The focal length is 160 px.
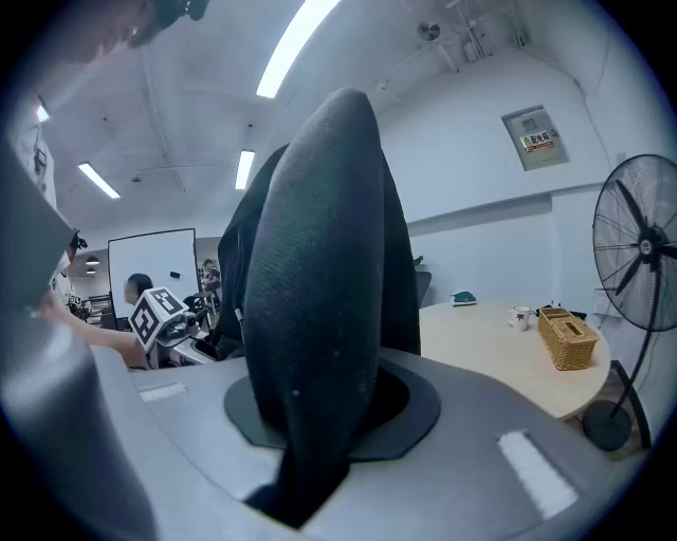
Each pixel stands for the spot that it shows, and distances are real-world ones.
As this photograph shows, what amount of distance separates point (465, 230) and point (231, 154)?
368.5cm

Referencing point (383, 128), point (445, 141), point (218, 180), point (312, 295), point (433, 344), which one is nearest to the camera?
point (312, 295)

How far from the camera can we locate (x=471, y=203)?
1.140m

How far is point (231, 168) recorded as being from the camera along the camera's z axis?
242.9 centimetres

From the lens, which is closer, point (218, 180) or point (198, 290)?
point (198, 290)

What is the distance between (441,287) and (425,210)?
860mm

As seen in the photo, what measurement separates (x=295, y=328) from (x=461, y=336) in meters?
0.758

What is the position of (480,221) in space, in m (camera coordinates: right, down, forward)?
(1.345, -0.423, 1.206)

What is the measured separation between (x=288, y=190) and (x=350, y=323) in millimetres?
65

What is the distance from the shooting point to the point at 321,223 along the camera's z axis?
0.212ft

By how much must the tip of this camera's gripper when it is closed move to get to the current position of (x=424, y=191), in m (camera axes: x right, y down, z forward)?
(0.903, -0.835, 1.380)

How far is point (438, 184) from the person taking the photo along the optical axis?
4.446ft

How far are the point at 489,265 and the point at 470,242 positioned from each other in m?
0.292

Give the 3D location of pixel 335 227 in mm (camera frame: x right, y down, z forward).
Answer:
(-2, -16, 65)

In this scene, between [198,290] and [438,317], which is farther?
[198,290]

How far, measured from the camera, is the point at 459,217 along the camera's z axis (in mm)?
1365

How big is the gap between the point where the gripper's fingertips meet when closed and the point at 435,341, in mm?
652

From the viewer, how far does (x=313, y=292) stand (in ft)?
0.197

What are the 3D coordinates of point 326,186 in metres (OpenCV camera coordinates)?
(-0.006, -0.036, 0.068)

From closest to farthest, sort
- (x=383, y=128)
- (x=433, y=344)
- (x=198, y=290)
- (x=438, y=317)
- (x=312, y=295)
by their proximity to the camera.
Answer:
(x=312, y=295), (x=433, y=344), (x=438, y=317), (x=198, y=290), (x=383, y=128)

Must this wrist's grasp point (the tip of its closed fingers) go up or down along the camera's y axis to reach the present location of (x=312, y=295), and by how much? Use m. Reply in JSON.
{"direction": "up", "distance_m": 0.042}

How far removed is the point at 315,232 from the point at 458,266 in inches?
72.45

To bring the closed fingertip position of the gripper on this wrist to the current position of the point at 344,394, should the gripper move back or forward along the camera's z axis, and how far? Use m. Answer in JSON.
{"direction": "back", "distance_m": 0.048}

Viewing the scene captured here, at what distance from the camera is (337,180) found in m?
0.069

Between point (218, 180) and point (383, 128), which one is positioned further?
point (218, 180)

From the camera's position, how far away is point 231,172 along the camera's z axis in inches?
98.90

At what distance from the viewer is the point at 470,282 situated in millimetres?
1342
